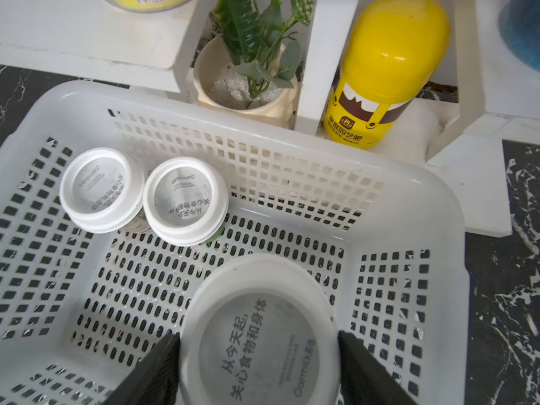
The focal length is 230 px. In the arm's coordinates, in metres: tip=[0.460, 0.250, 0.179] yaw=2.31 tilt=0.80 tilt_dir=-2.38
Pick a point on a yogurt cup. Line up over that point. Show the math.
Yogurt cup: at (260, 365)
Going straight down, the gripper lands at: (260, 345)
Gap right in the picture ≈ 0.000 m
Gap up in the picture ≈ -0.004 m
Picture right, in the arm's axes = (cos(yaw), sin(yaw)) = (cos(2.31), sin(2.31)) = (-0.674, 0.739)
Picture up, in the arm's axes = (-sin(yaw), cos(yaw)) = (-0.739, -0.674)
Move = gap right · picture right + gap up · picture up = 0.000 · (-0.674, 0.739) + (-0.004) · (-0.739, -0.674) = (0.003, 0.003) m
Goal = tip + move = (0.460, 0.250) + (0.003, 0.003) = (0.463, 0.253) m
Length of the move = √(0.003² + 0.003²) = 0.004 m
Lined up before the move (within 0.02 m)? 0.004 < 0.02, so yes
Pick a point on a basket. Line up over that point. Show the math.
Basket: at (405, 180)
Going straight down, the gripper lands at: (260, 345)
Gap right in the picture ≈ 0.107 m
Gap up in the picture ≈ 0.096 m
Picture right, in the arm's axes = (cos(yaw), sin(yaw)) = (cos(2.31), sin(2.31)) = (-0.674, 0.739)
Picture up, in the arm's axes = (-sin(yaw), cos(yaw)) = (-0.739, -0.674)
Move = gap right · picture right + gap up · picture up = 0.107 · (-0.674, 0.739) + 0.096 · (-0.739, -0.674) = (-0.143, 0.014) m
Goal = tip + move = (0.460, 0.250) + (-0.143, 0.014) = (0.317, 0.264) m
Length of the move = √((-0.143)² + 0.014²) = 0.144 m
Lined up before the move (within 0.02 m)? 0.144 ≥ 0.02, so no
